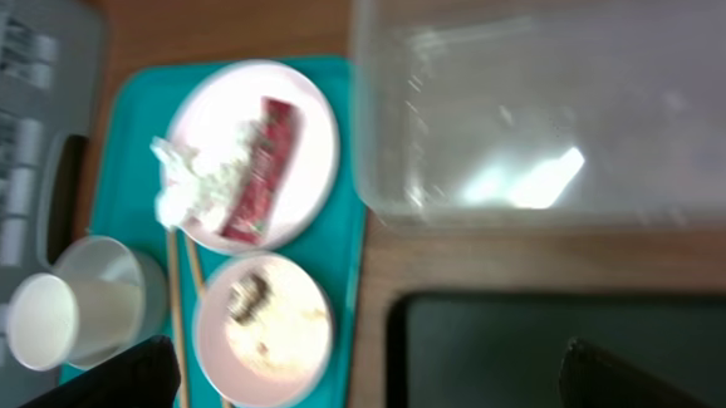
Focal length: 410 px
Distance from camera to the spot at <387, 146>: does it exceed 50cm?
No.
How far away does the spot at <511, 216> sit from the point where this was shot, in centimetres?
I'd say 32.2cm.
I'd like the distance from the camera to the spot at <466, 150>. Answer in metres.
The spot at <466, 150> sits about 0.339m away.
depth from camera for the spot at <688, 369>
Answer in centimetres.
That's 27.0cm.
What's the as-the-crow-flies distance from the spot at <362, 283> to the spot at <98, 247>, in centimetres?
Roughly 26.7cm in a straight line.
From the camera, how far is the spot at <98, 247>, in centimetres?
It's 40.2cm away.
